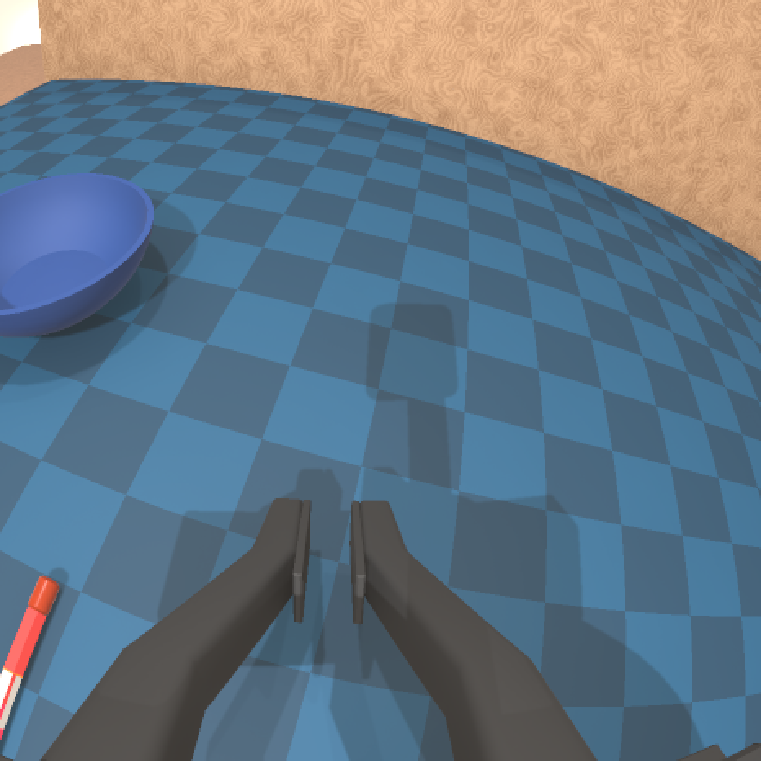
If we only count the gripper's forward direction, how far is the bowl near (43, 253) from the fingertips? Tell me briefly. 11 cm more.
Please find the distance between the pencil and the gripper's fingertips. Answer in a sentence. The gap is 11 cm.
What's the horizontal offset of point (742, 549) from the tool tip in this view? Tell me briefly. Close to 21 cm right.
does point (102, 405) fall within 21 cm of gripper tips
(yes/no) Yes.
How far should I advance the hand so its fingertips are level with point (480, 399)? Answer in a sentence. I'd say 8 cm.
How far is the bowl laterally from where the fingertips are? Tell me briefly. Maybe 16 cm left.
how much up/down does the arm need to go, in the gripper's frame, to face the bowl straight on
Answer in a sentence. Go 9 cm up.
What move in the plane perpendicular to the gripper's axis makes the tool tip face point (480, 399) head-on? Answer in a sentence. 7 cm right and 2 cm up should do it.
